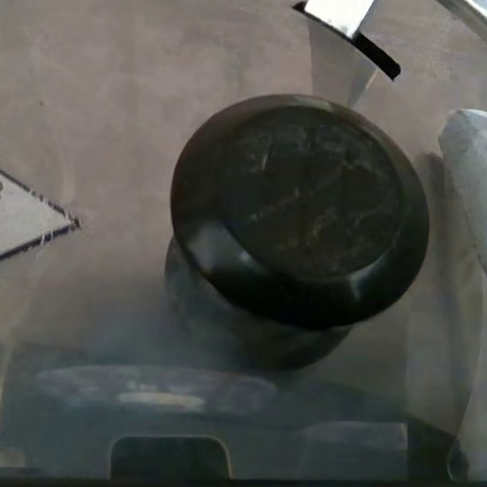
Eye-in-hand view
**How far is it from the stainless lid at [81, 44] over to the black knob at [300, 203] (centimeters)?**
Measured point to point, the stainless lid at [81, 44] and the black knob at [300, 203] are 7.1 centimeters apart.

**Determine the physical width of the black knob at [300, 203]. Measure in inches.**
Edge to edge, the black knob at [300, 203] spans 1.7 inches.

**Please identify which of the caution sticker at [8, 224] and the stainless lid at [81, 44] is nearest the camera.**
Checking the caution sticker at [8, 224] against the stainless lid at [81, 44], the one with less depth is the caution sticker.

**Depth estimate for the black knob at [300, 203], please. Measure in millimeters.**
The z-distance from the camera to the black knob at [300, 203] is 102 millimeters.

